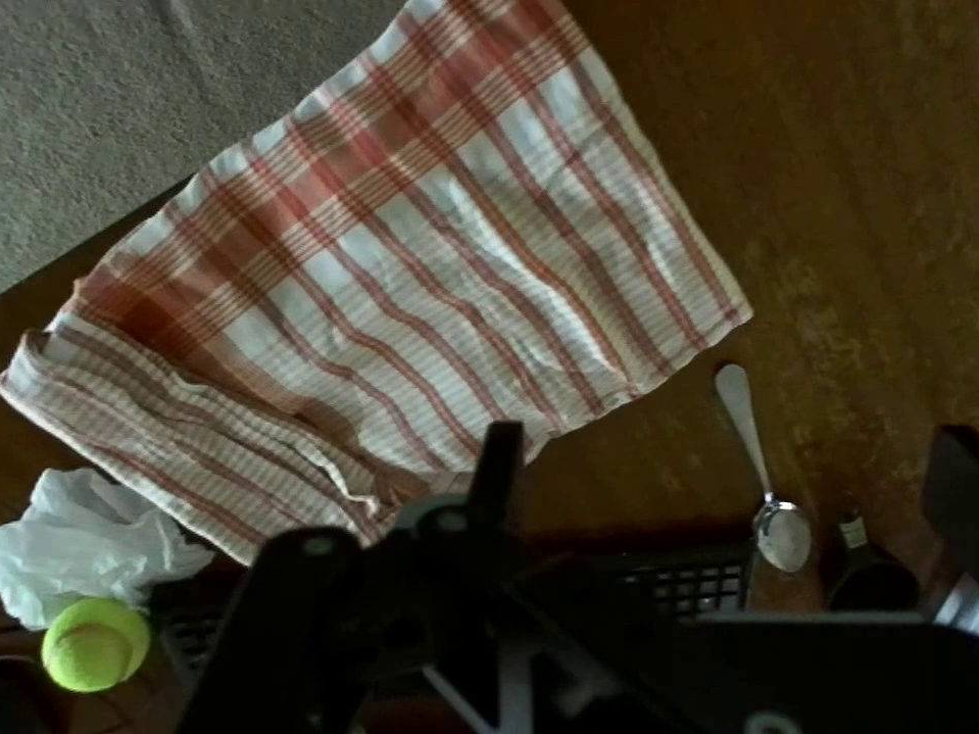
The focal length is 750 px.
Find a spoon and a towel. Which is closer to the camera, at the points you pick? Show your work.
Spoon: at (781, 531), depth ~ 60.4 cm
Towel: at (411, 277), depth ~ 44.2 cm
Comparison: 44.2 < 60.4
Closer to the camera: towel
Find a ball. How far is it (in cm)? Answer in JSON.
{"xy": [94, 646], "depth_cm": 50.9}
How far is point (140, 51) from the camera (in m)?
1.043
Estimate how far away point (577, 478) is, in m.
0.563
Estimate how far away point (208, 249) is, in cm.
42.8
